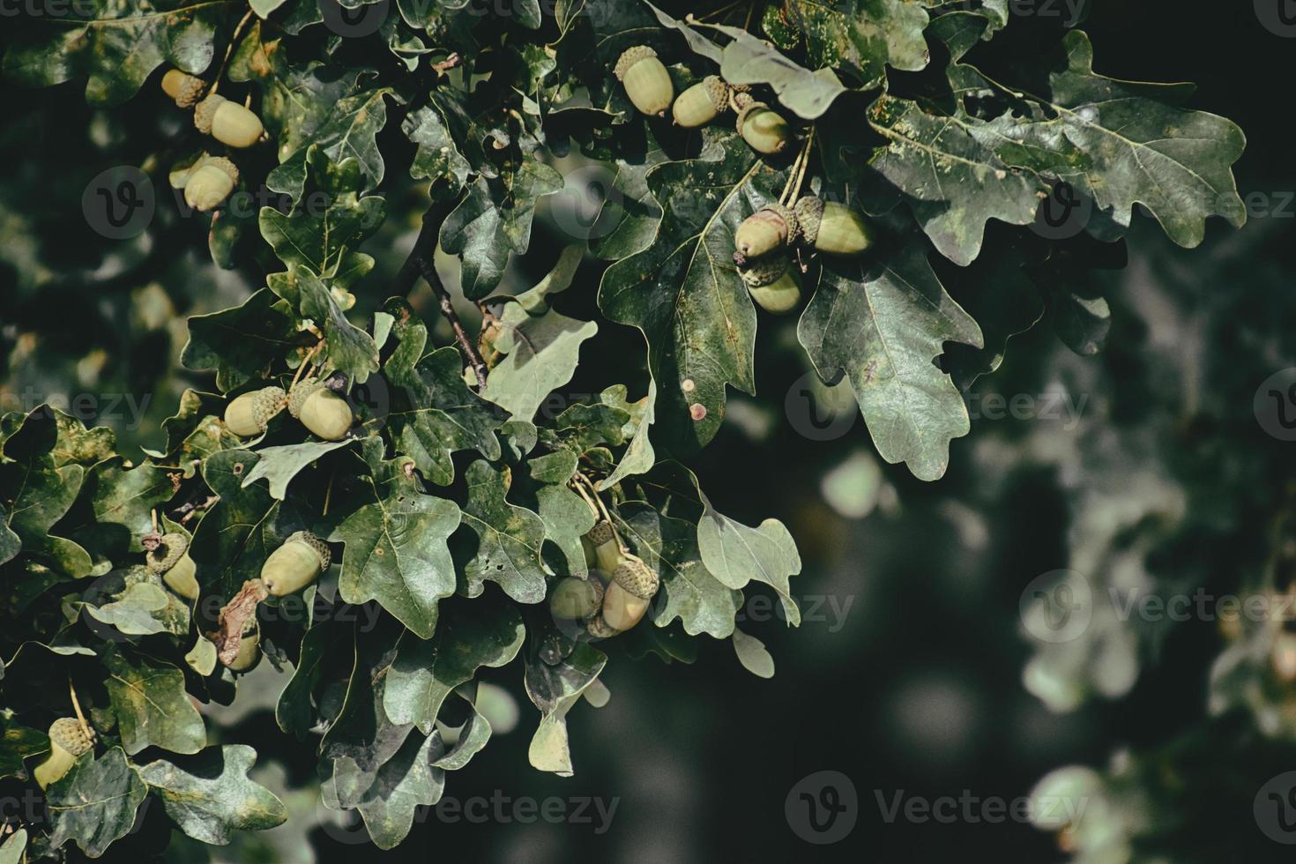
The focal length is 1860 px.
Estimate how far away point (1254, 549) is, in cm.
75.2
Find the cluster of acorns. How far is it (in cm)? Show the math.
Location: (700, 101)
Opposite edges: (614, 68), (793, 137)
Size in the image = sqrt((793 - 614)^2 + (137 - 68)^2) = 192 px
Physical size ≈ 5.7 cm
Distance = focal length * physical size / size in the image = 1860 * 5.7 / 192 = 55.2 cm
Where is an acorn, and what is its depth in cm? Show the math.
Location: (833, 227)
Opposite edges: (793, 207), (871, 245)
Size in the image = sqrt((871 - 793)^2 + (245 - 207)^2) = 87 px
Physical size ≈ 2.5 cm
Distance = focal length * physical size / size in the image = 1860 * 2.5 / 87 = 53.4 cm
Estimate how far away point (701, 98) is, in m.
0.549
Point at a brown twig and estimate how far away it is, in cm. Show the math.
Location: (437, 286)
Opposite edges: (422, 215), (479, 388)
Size in the image = sqrt((479 - 422)^2 + (388 - 215)^2) = 182 px
Physical size ≈ 6.0 cm
Distance = focal length * physical size / size in the image = 1860 * 6.0 / 182 = 61.3 cm
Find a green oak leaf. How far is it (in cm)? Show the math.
Location: (695, 286)
Opposite edges: (677, 447), (713, 129)
Size in the image = sqrt((713 - 677)^2 + (447 - 129)^2) = 320 px
Physical size ≈ 9.6 cm
Distance = focal length * physical size / size in the image = 1860 * 9.6 / 320 = 55.8 cm
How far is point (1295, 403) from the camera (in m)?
0.731
